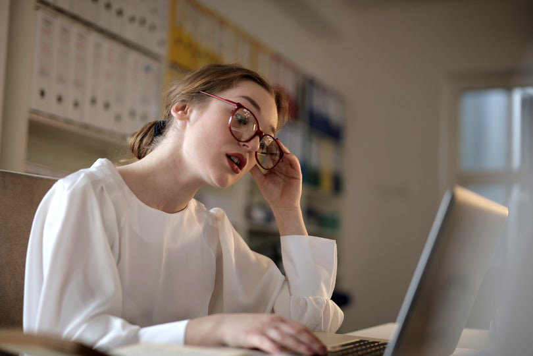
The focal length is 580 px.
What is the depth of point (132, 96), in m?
2.771
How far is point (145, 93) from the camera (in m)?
2.852
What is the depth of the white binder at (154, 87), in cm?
290.6
